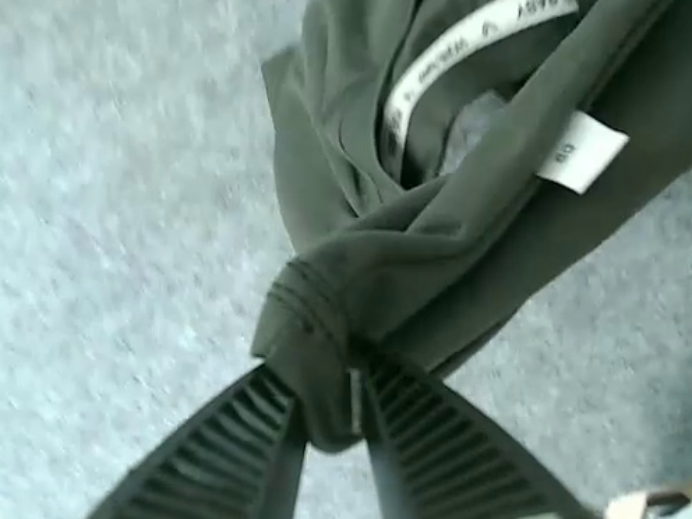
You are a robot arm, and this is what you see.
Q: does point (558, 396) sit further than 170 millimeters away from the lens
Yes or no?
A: yes
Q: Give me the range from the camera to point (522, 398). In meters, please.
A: 0.250 meters
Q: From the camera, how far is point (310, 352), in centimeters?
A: 11.9 centimeters
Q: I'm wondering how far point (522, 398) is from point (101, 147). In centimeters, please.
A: 22.6 centimeters
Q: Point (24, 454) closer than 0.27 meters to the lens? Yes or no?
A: no
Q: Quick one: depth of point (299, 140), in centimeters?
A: 26.0 centimeters
